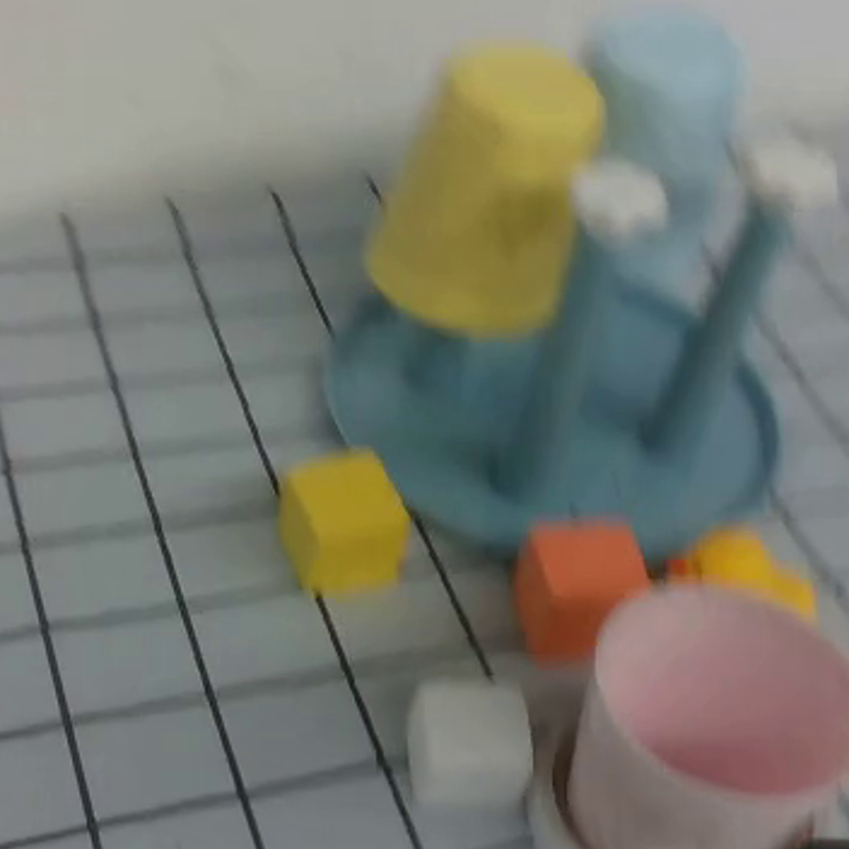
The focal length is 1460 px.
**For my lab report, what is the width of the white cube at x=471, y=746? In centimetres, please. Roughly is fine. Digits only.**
4

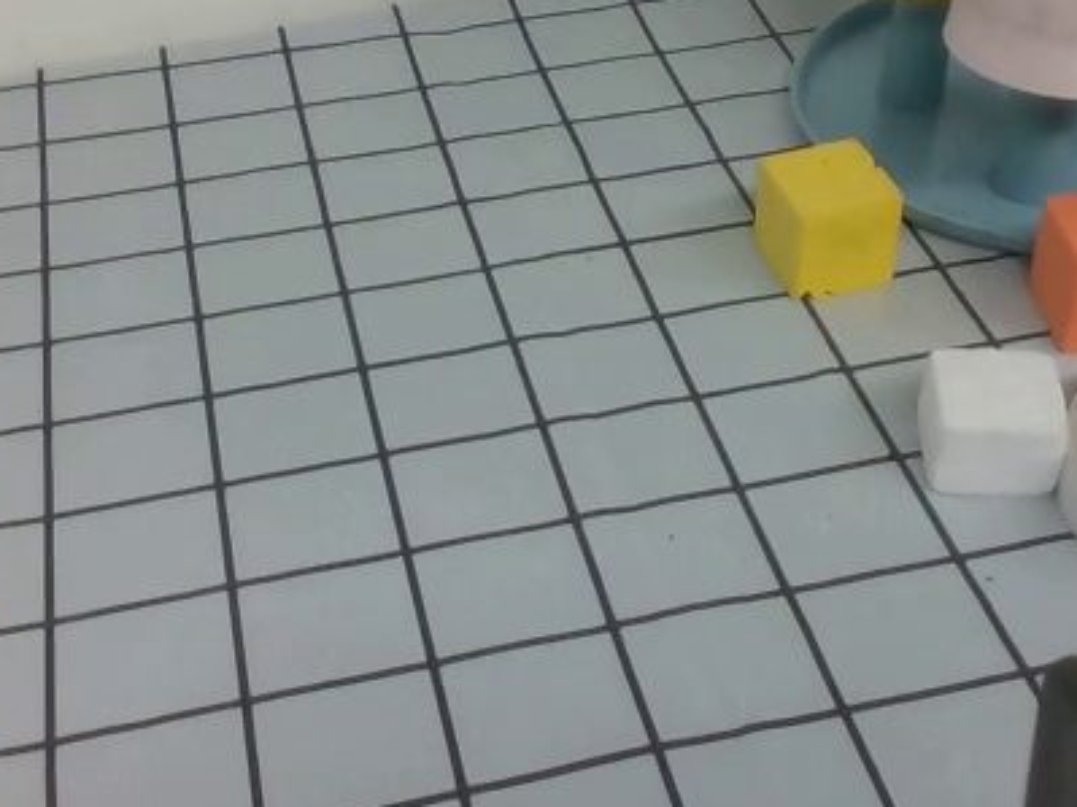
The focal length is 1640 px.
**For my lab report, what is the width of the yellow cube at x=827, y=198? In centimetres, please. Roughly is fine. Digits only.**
5

